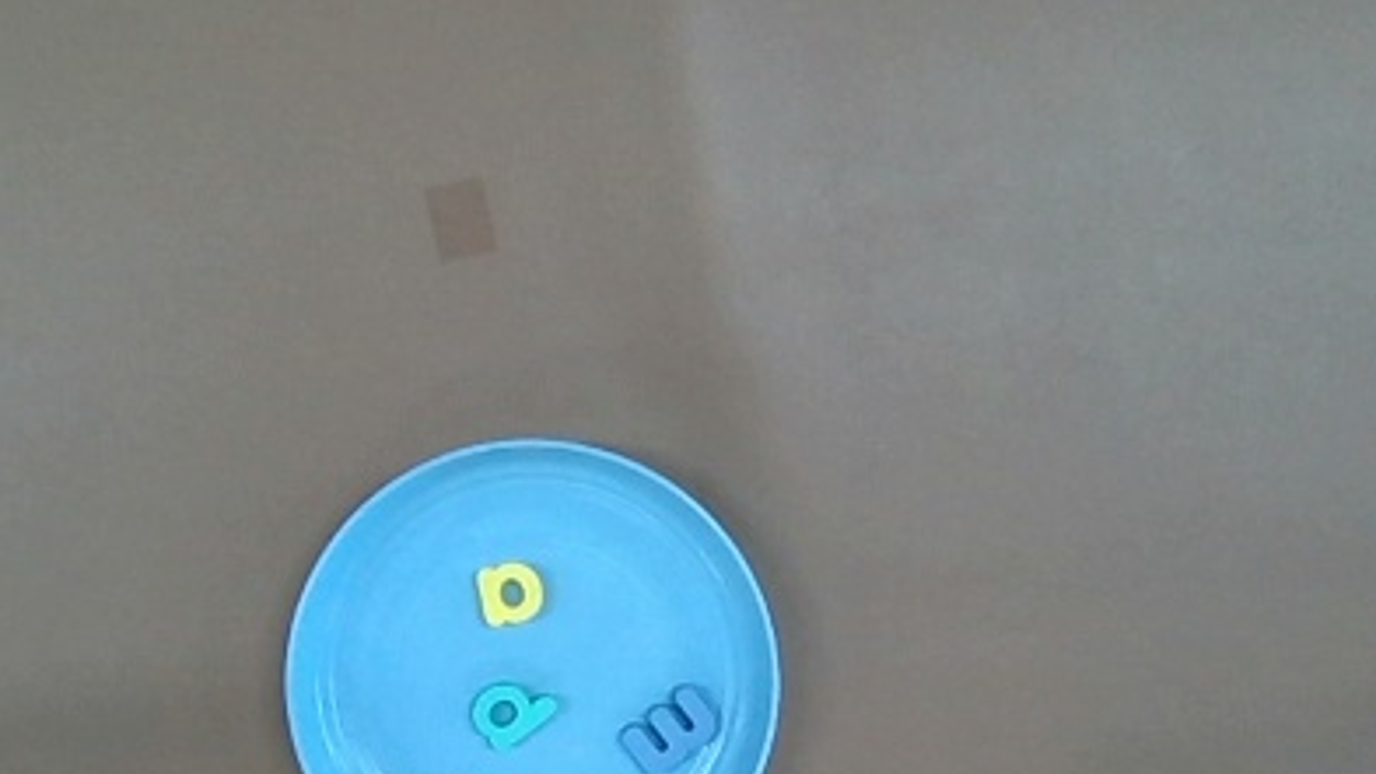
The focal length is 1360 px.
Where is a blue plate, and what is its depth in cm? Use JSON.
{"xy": [533, 653], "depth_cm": 56.2}
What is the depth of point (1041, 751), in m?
0.573
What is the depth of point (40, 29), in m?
0.534
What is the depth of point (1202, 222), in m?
0.548
